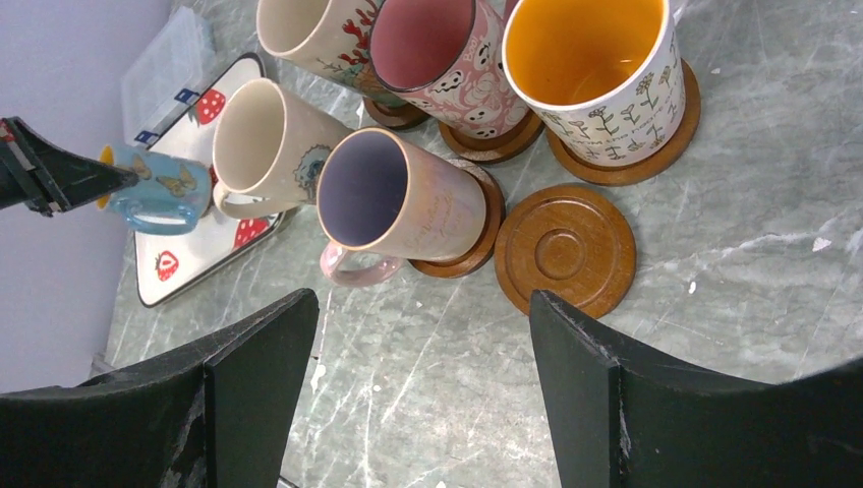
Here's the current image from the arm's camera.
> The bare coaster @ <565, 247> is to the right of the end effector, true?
yes
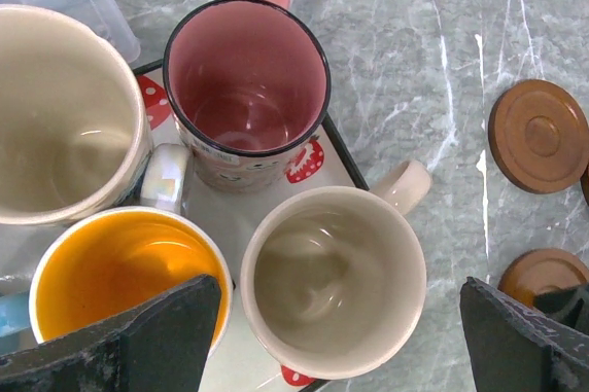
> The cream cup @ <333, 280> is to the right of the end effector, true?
no
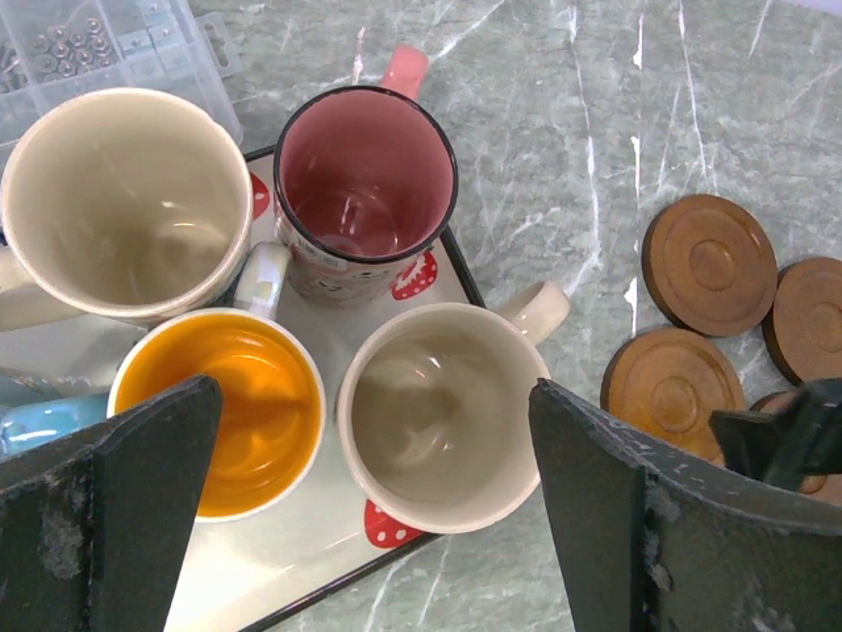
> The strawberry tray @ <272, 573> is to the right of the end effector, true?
no
